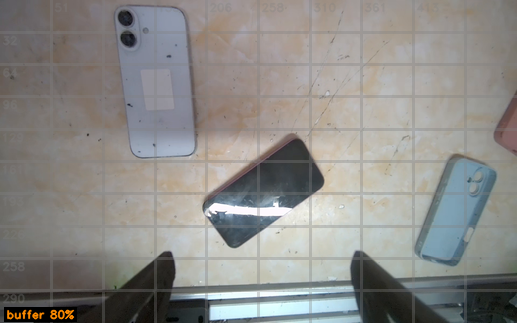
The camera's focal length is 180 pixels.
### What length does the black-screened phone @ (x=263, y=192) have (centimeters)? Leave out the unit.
14.6

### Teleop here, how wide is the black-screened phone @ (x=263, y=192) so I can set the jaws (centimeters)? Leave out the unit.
7.5

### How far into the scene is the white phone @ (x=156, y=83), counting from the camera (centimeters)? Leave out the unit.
19.5

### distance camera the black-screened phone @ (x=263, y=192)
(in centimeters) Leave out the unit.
22.5

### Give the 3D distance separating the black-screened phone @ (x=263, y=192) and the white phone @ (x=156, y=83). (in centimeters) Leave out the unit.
16.5

